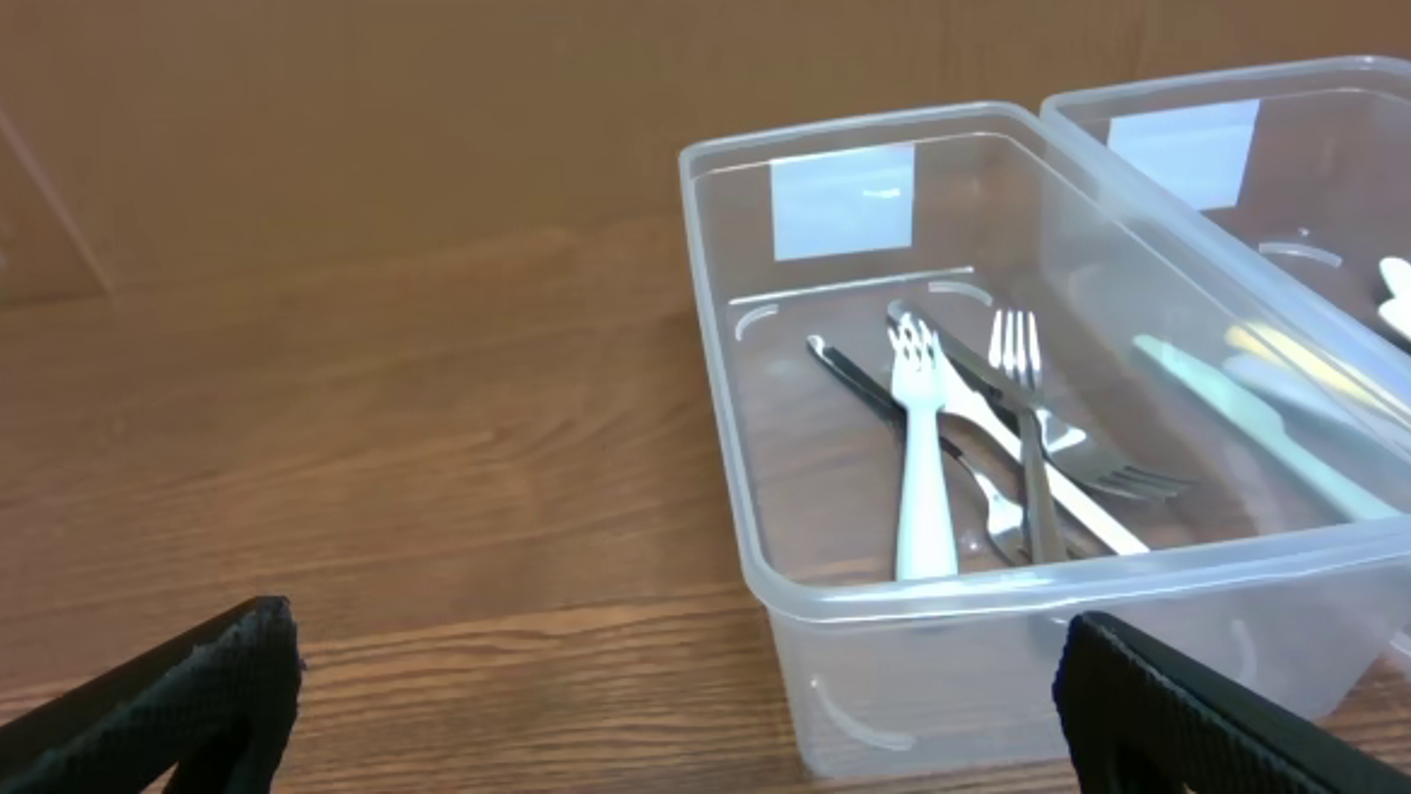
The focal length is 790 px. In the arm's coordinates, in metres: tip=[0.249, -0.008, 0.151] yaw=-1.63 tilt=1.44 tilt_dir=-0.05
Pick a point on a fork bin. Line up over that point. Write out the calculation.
Fork bin: at (722, 411)
Going straight down, the gripper lands: below the image
Offset right in the image ≈ 0.006 m
Offset up in the image ≈ 0.127 m
Image right, in the arm's axes = (cos(yaw), sin(yaw)) = (cos(-1.63), sin(-1.63)) = (-0.059, -0.998)
Image up, in the arm's axes = (-sin(yaw), cos(yaw)) = (0.998, -0.059)
Move = offset right * image right + offset up * image up = 0.006 * (-0.059, -0.998) + 0.127 * (0.998, -0.059) = (0.126, -0.013) m
New position = tip + move = (0.249, -0.008) + (0.126, -0.013) = (0.375, -0.021) m
Length of the move = sqrt(0.126^2 + (-0.013)^2) = 0.127 m
Lined up to begin with (within 0.02 m)? 0.127 >= 0.02, so no
